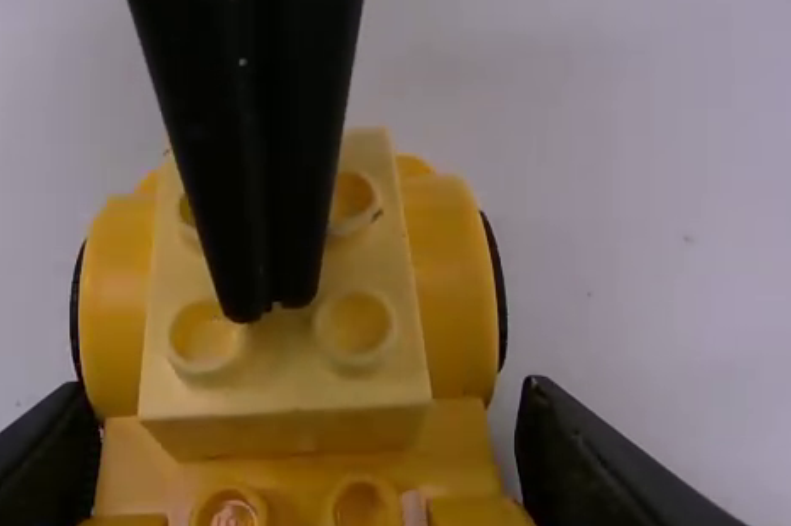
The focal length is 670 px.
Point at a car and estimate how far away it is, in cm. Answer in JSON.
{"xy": [459, 296], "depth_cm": 8.4}
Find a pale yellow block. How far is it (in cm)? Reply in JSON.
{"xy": [279, 433], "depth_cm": 7.3}
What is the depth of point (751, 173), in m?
0.129
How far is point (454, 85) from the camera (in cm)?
14.6
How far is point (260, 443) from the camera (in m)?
0.075
